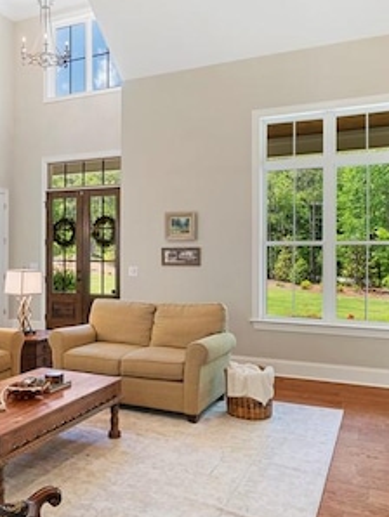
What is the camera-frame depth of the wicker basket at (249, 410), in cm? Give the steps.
Opposite edges: (226, 406), (272, 411)
True size across the line of sight ~ 36.6 cm
Size in pixels = sqrt((272 - 226)**2 + (411 - 406)**2) = 46 px
Focal length ~ 510 px
Distance from the camera = focal length * true size / size in pixels = 510 * 36.6 / 46 = 405.8 cm
